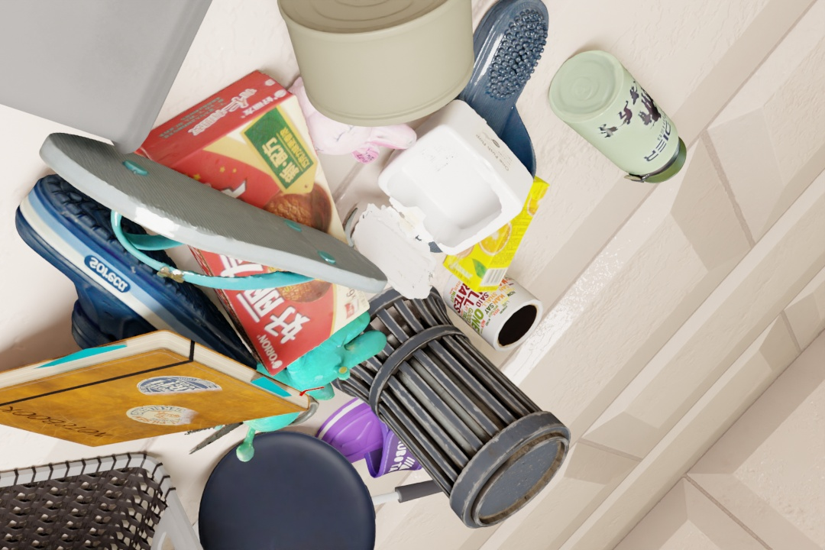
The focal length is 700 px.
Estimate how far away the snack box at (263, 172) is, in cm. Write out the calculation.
Edge pixels: (199, 102), (328, 339)
True span across the view ≈ 21.9 cm
Span in the image = √((328 - 199)² + (339 - 102)²) = 270 px
Depth = focal length × true span / span in the image = 700 × 21.9 / 270 = 56.8 cm
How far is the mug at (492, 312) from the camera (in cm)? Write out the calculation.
Edge pixels: (449, 276), (525, 339)
True span across the view ≈ 11.7 cm
Span in the image = √((525 - 449)² + (339 - 276)²) = 99 px
Depth = focal length × true span / span in the image = 700 × 11.7 / 99 = 82.7 cm
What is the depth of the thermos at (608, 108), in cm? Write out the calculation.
Edge pixels: (563, 63), (675, 174)
True span across the view ≈ 17.4 cm
Span in the image = √((675 - 563)² + (174 - 63)²) = 158 px
Depth = focal length × true span / span in the image = 700 × 17.4 / 158 = 77.1 cm
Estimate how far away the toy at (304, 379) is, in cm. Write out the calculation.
Edge pixels: (235, 450), (385, 337)
True span across the view ≈ 18.7 cm
Span in the image = √((385 - 235)² + (450 - 337)²) = 188 px
Depth = focal length × true span / span in the image = 700 × 18.7 / 188 = 69.6 cm
